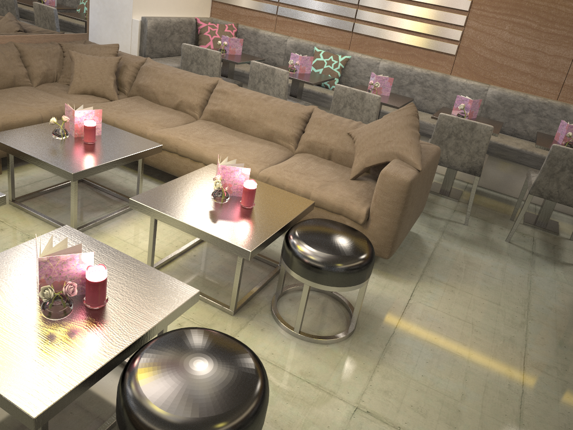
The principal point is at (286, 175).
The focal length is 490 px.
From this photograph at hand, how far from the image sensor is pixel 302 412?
1.84 metres

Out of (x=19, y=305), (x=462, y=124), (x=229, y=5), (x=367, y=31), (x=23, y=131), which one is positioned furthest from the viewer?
(x=229, y=5)

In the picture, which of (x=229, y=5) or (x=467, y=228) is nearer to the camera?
(x=467, y=228)

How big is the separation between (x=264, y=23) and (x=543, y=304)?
4054 mm

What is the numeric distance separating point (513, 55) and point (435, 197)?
1.61 meters

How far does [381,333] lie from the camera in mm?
2337

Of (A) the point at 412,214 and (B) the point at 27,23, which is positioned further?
(B) the point at 27,23

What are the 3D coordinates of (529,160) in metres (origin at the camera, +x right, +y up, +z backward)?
(2.05, 0.13, -4.17)

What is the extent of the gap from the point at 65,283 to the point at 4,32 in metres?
2.92

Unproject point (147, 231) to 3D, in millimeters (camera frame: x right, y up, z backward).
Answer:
(-791, -315, -2813)

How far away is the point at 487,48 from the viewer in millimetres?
4612

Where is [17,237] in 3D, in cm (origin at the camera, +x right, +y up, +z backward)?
(-138, -32, -254)

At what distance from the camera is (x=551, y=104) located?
4.34 m

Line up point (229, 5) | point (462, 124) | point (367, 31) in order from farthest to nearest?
point (229, 5) → point (367, 31) → point (462, 124)

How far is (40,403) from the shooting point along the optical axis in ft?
3.98

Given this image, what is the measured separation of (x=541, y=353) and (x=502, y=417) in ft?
1.92

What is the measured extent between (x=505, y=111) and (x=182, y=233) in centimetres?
322

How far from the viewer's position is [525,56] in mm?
4489

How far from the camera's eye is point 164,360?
1.37 m

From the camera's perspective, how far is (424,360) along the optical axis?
2.21 metres

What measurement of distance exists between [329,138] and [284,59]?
2.43 metres

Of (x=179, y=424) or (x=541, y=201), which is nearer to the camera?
(x=179, y=424)

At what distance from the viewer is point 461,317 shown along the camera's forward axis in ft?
8.43
